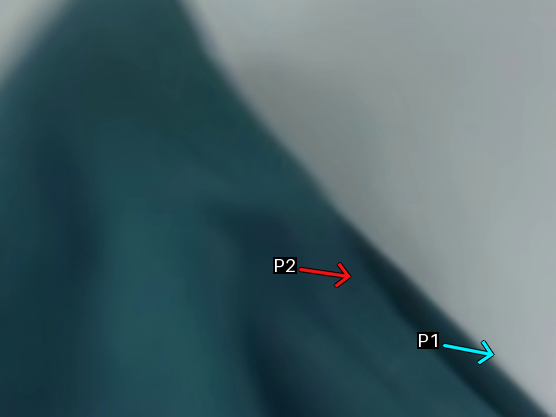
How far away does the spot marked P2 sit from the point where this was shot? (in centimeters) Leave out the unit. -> 30.1
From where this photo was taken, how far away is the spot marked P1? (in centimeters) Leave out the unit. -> 29.1
